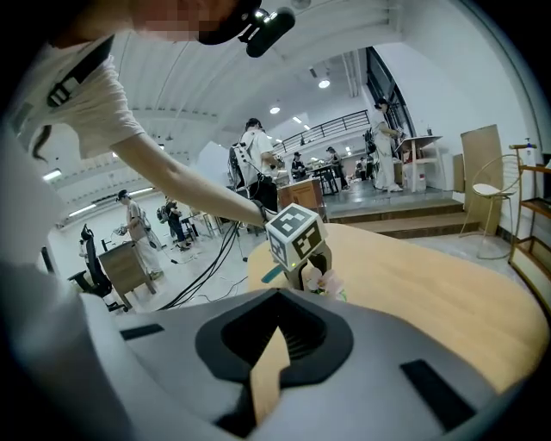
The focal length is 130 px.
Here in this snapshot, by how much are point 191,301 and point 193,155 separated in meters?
4.049

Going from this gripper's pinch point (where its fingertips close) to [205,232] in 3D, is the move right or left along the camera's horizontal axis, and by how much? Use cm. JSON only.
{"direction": "left", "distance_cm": 219.7}

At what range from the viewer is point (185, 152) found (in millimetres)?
3253

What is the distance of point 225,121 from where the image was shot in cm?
237.7

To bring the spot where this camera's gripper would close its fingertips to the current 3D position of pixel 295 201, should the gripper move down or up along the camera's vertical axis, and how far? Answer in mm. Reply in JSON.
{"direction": "up", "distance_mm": 363}

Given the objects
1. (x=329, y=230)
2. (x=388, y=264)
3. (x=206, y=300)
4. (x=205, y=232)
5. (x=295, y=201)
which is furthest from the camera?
(x=205, y=232)

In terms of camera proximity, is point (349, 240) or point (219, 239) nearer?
point (349, 240)

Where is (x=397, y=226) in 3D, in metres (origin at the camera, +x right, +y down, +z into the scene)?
(1.228, 0.023, 1.060)

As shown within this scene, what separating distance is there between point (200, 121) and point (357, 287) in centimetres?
339.3

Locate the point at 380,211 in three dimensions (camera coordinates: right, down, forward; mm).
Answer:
(1247, -150, 1330)

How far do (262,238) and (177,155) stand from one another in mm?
3745

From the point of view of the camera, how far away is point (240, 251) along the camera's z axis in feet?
6.331

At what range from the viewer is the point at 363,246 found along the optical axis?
15.48 inches

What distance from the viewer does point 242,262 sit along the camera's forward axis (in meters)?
1.568

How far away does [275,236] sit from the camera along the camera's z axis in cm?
19.8

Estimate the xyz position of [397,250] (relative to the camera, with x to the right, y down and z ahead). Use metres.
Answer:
(0.361, 0.080, 0.308)

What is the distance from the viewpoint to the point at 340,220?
160.1cm

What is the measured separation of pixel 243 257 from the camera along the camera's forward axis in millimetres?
1697

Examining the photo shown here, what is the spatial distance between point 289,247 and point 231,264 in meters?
1.603

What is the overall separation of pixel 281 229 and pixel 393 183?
2.434 meters

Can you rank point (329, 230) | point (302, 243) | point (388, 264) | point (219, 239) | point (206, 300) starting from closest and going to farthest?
point (302, 243) < point (388, 264) < point (329, 230) < point (206, 300) < point (219, 239)

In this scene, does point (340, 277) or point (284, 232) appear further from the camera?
point (340, 277)

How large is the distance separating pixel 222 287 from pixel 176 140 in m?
3.729

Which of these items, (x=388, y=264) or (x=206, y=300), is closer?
(x=388, y=264)

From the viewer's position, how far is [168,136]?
6.197ft

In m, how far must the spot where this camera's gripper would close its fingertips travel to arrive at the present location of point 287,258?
0.087

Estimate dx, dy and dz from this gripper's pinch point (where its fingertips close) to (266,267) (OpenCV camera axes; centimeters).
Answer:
(-3.3, 10.3, 34.5)
